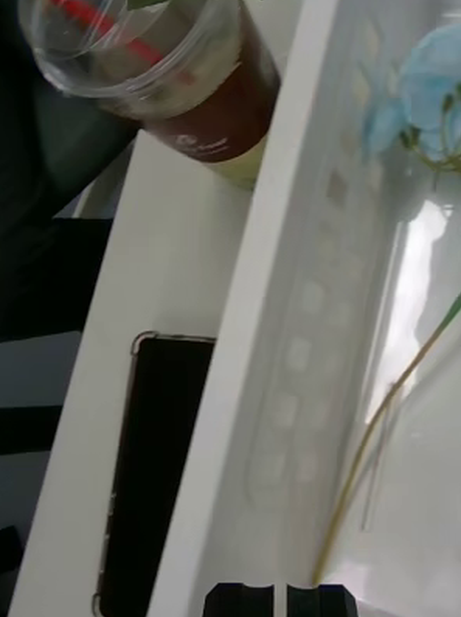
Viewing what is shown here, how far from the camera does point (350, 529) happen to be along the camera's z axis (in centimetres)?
30.4

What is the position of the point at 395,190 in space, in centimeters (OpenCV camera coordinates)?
(8.9, -6.4, 32.2)

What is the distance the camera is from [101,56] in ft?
0.793

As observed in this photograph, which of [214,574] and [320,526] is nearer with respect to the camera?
[214,574]

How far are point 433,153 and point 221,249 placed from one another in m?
0.145

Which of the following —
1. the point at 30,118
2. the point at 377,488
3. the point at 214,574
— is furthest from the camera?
the point at 30,118

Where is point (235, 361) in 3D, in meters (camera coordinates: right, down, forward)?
(0.002, 0.020, 0.233)

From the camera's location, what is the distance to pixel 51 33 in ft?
0.820

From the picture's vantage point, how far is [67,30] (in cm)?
25.0

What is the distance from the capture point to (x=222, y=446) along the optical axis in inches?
8.99

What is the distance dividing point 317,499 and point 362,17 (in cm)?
23.0

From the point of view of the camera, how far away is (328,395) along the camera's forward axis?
29.6 centimetres

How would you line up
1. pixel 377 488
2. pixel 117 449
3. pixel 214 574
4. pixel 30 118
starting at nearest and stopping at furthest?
pixel 214 574
pixel 377 488
pixel 117 449
pixel 30 118

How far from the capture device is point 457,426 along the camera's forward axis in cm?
29.3

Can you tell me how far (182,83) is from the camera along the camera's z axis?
253 millimetres

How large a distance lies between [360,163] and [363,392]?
0.117 m

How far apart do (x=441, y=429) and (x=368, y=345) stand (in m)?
0.056

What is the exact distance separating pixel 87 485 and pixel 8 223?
1.598ft

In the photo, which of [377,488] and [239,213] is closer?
[377,488]

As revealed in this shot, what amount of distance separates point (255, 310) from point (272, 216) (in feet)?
0.124

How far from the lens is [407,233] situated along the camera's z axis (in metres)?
0.324

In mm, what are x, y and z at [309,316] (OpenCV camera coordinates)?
(35, 3, 267)

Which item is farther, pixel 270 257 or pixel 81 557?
pixel 81 557
